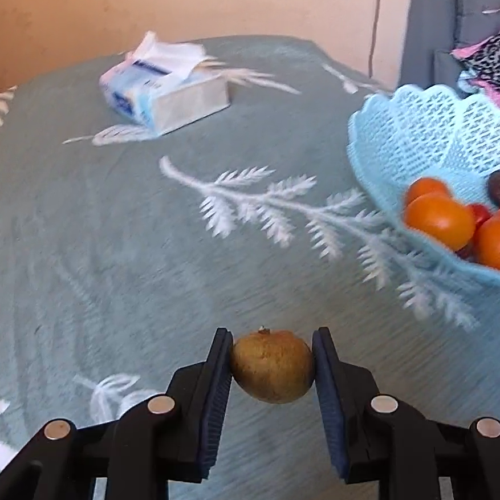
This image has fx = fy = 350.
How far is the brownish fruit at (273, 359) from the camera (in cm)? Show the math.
Real span ≈ 2.4 cm
Edge pixels: (268, 402), (277, 330)
Span in pixels = √((277 - 268)² + (402 - 330)²) = 73 px
Depth = focal length × real span / span in pixels = 350 × 2.4 / 73 = 11.5 cm
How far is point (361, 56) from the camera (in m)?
1.29
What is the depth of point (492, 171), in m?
0.28
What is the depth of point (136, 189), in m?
0.26
